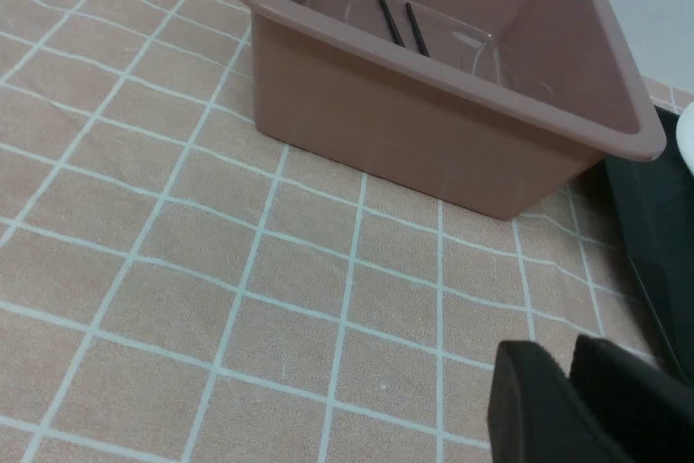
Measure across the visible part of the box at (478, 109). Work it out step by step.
Actual size ≈ 20.4 cm
Edge pixels: (254, 109), (654, 109)
Apparent size = 654 - 254 = 400 px
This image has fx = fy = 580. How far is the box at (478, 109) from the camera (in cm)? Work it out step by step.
Distance = focal length × actual size / apparent size = 580 × 20.4 / 400 = 29.6 cm
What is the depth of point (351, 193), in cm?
31.2
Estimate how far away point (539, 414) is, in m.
0.091
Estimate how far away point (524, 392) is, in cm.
9.6
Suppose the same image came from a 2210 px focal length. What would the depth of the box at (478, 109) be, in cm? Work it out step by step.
Distance = focal length × actual size / apparent size = 2210 × 20.4 / 400 = 112.7 cm
